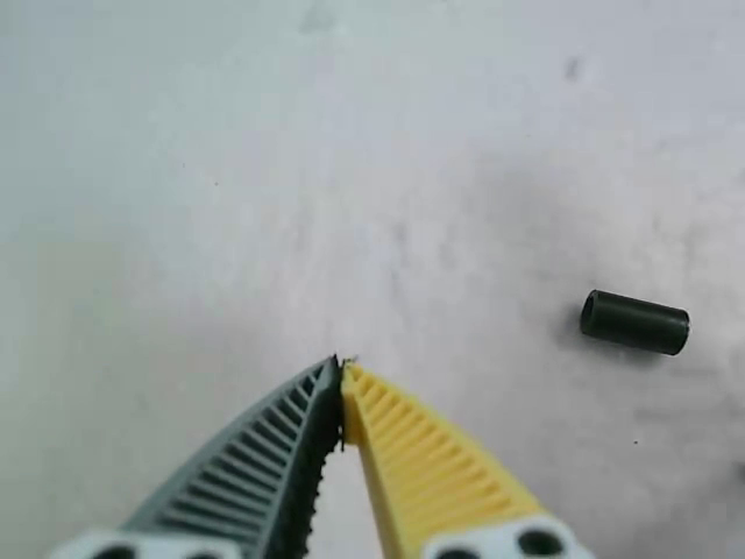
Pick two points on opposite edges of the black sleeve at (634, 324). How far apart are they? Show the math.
True size ≈ 1.9 cm
Edge pixels: (629, 346), (640, 300)
Apparent size = √((640 - 629)² + (346 - 300)²) = 47 px
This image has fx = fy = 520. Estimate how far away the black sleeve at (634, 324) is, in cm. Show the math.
Distance = focal length · true size / apparent size = 520 · 1.9 / 47 = 21.0 cm
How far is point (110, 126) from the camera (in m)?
0.30
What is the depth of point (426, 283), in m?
0.24
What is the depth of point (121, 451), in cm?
22.4
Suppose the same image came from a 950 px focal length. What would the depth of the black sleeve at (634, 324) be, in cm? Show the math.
Distance = focal length · true size / apparent size = 950 · 1.9 / 47 = 38.4 cm
